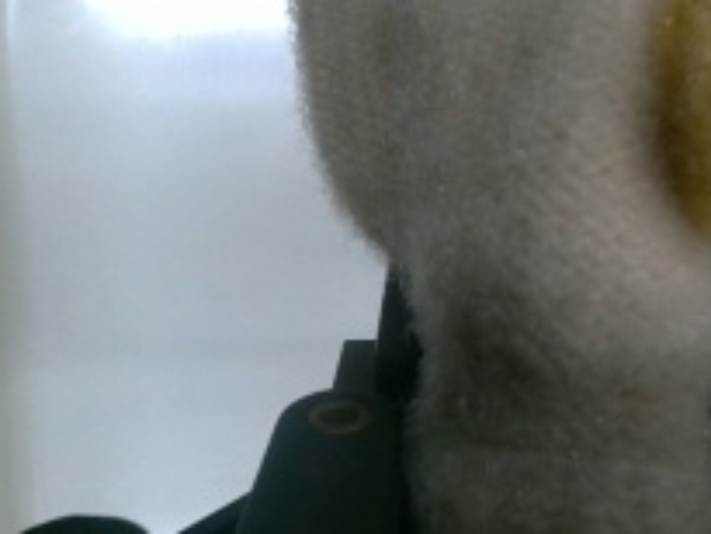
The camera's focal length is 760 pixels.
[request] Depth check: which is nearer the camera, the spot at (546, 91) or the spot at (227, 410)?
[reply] The spot at (546, 91), by the look of it.
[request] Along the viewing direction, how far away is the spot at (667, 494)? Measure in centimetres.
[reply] 6.5 centimetres from the camera.
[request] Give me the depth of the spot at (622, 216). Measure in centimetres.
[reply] Looks like 6.8 centimetres.
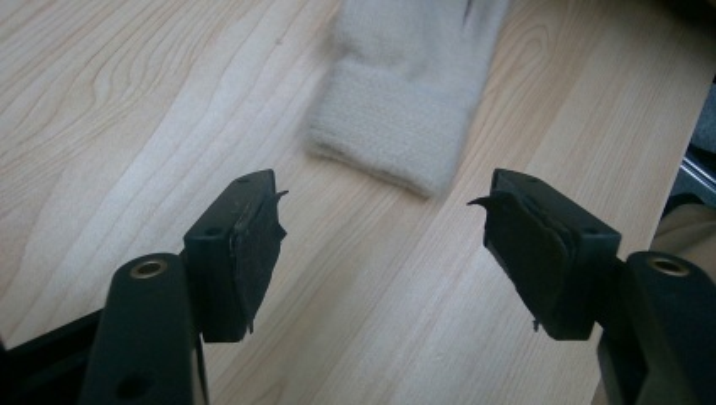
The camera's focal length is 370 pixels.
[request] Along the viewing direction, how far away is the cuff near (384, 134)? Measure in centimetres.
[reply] 19.1 centimetres from the camera.
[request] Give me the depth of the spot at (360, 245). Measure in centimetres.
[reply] Looks like 17.6 centimetres.
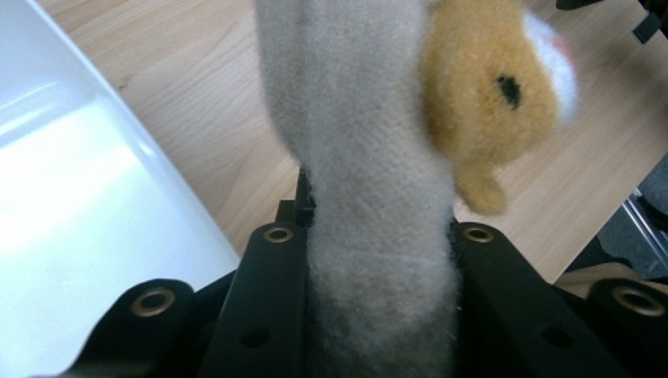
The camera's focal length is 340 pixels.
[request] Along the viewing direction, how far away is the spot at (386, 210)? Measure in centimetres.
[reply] 7.1 centimetres from the camera.
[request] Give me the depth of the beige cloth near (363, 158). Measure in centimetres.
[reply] Looks like 7.1 centimetres.
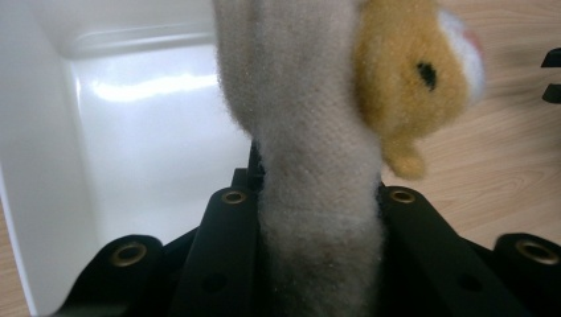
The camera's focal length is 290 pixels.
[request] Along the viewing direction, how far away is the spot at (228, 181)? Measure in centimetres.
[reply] 29.1 centimetres from the camera.
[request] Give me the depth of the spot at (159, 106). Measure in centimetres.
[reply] Looks like 28.3 centimetres.
